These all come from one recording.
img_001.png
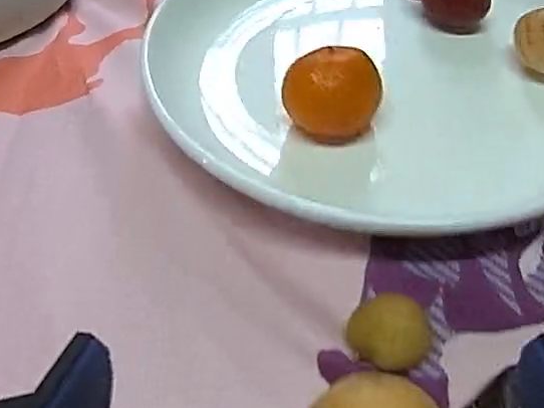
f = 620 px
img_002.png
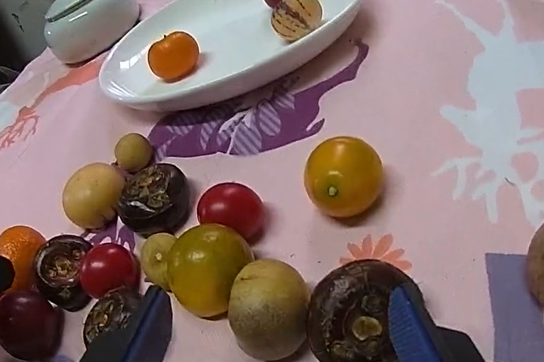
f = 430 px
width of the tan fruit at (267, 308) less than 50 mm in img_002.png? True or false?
true

